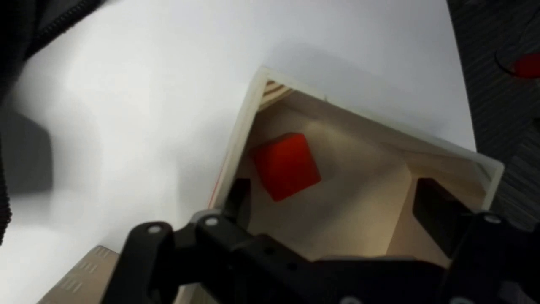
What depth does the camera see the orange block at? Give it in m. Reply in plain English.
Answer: The depth is 0.182 metres.
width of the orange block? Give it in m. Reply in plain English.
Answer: 0.034 metres, roughly.
